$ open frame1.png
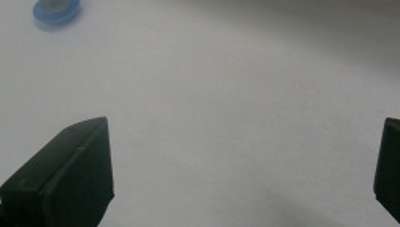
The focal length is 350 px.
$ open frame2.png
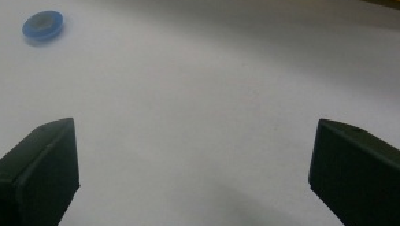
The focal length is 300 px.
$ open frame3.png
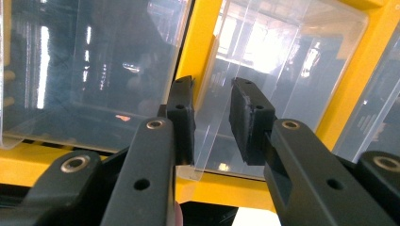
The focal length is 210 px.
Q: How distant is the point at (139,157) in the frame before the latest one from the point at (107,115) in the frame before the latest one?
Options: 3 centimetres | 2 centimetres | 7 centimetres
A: 3 centimetres
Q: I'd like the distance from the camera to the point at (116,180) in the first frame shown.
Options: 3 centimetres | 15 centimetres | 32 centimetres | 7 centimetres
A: 15 centimetres
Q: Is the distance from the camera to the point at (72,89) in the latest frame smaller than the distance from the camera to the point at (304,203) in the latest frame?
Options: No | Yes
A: No
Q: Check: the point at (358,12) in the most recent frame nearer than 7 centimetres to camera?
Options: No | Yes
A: No
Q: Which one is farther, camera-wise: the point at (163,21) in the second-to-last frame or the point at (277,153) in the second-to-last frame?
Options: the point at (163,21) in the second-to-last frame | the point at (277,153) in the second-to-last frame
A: the point at (163,21) in the second-to-last frame
